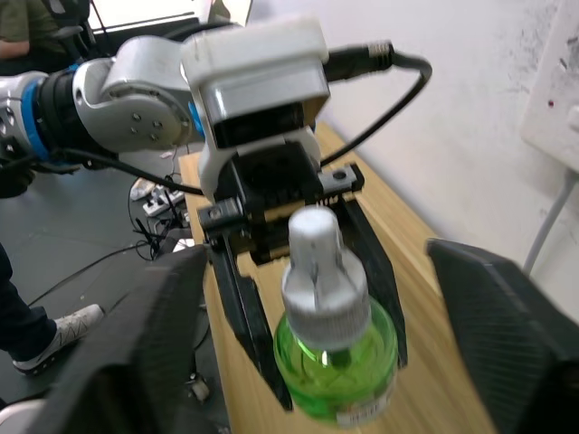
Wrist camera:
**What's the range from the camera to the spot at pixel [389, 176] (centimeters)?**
Roughly 54.7 centimeters.

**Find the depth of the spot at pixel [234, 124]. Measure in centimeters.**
Roughly 12.9 centimeters.

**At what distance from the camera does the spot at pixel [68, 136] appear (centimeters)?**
Roughly 23.7 centimeters.

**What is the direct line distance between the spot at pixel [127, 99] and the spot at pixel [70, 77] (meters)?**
Roughly 0.054 meters.

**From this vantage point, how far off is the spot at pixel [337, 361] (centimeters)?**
Roughly 11.3 centimeters.

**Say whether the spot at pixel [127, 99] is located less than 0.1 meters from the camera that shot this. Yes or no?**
No.

